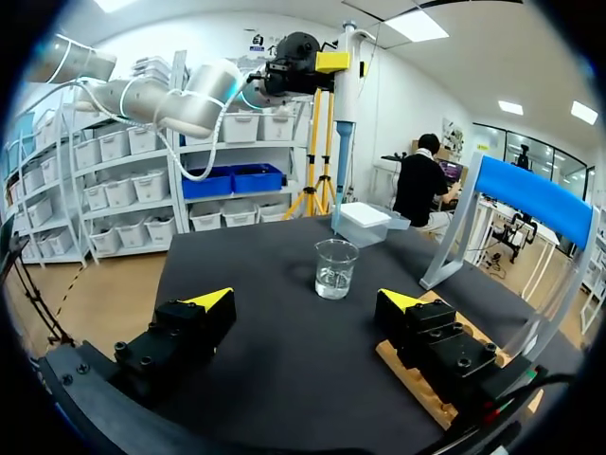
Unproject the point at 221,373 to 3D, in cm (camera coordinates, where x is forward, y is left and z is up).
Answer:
(17.0, 10.2, -18.2)

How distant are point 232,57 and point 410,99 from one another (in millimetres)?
2744

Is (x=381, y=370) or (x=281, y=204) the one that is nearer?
(x=381, y=370)

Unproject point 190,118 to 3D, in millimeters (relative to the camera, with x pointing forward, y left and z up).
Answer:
(298, 222, 195)

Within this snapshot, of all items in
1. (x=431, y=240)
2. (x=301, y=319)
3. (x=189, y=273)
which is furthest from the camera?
(x=431, y=240)

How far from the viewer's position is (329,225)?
0.57 metres

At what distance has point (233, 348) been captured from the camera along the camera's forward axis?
20.8 centimetres

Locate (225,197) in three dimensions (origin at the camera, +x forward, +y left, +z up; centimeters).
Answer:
(153.8, 66.5, 19.2)

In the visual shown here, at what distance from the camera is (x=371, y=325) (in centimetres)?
25.7

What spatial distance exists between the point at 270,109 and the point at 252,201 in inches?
36.18

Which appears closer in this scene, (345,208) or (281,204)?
(345,208)

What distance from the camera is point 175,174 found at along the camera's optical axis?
1314 millimetres

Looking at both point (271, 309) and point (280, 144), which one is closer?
point (271, 309)

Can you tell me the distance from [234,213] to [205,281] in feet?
5.24

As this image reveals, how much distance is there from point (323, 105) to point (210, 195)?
1600 mm

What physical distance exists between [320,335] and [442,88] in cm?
473.1

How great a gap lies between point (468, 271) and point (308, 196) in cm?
151.3

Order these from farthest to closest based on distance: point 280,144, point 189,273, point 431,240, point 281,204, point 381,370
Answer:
point 281,204
point 280,144
point 431,240
point 189,273
point 381,370

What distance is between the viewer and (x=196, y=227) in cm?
158.8

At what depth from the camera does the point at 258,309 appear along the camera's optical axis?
278 mm

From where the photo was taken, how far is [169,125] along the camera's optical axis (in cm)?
29.1

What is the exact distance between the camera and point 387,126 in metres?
2.57

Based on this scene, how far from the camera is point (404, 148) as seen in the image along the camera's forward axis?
2.86 m
